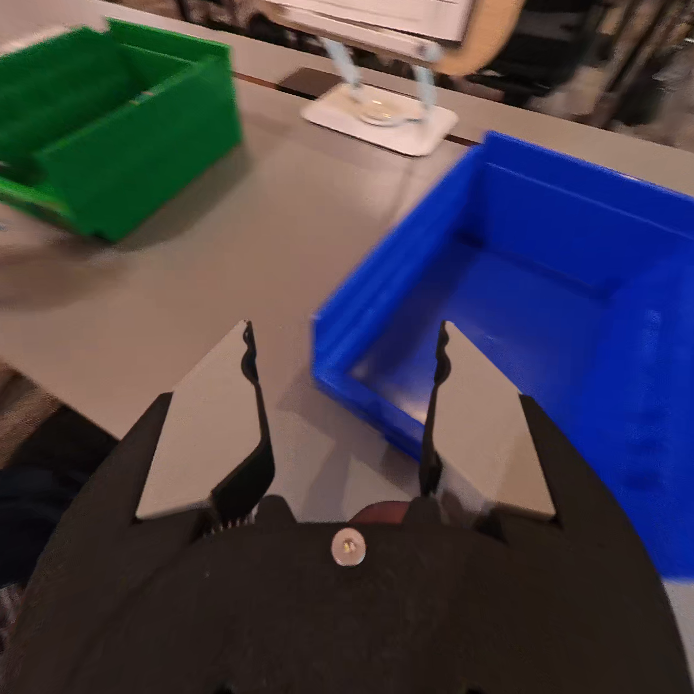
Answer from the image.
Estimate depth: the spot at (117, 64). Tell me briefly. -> 17.1 inches or so.
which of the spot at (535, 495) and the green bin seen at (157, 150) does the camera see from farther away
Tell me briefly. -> The green bin seen at (157, 150), by depth.
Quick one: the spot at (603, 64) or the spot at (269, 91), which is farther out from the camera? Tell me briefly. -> the spot at (603, 64)
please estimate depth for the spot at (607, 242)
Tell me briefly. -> The depth is 11.3 inches.
